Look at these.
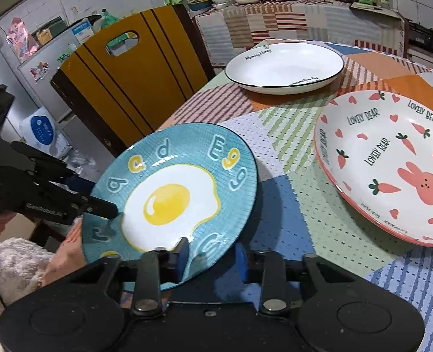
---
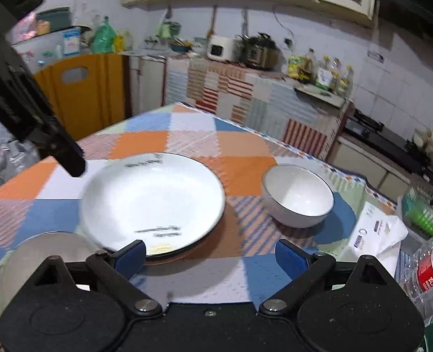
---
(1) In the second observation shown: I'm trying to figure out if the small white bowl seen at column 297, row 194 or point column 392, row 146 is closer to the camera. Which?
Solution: Going with the small white bowl seen at column 297, row 194.
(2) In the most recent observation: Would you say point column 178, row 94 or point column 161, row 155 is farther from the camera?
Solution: Point column 178, row 94, I'd say.
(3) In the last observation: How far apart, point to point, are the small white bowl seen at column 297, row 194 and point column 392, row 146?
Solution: About 104.4 centimetres, straight-line.
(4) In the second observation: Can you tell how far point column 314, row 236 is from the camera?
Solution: Around 31.7 centimetres.
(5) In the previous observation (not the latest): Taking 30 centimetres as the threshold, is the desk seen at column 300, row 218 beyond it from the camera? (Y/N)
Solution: N
